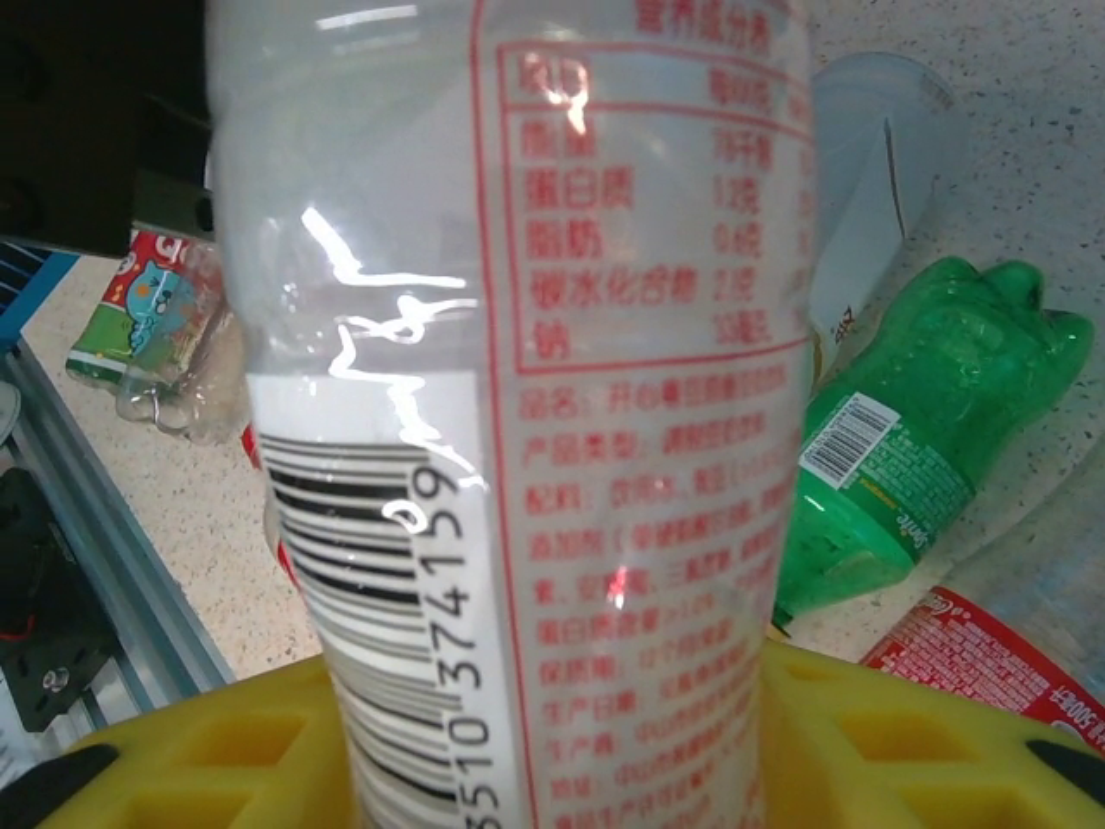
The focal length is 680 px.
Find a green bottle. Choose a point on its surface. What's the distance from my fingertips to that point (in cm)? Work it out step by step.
Where the fingertips would meet: pixel (565, 672), depth ≈ 9.3 cm
Green bottle: pixel (964, 361), depth ≈ 21.4 cm
Forward = object depth − fingertip depth = 21.4 − 9.3 = 12.1 cm
Right of the fingertips ≈ 12.9 cm
Down from the fingertips ≈ -5.4 cm
Straight-line distance = √(forward² + right² + down²) = √(12.1² + 12.9² + (-5.4)²) = 18.5 cm
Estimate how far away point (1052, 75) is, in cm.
29.3
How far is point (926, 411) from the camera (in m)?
0.211
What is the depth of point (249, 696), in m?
0.072
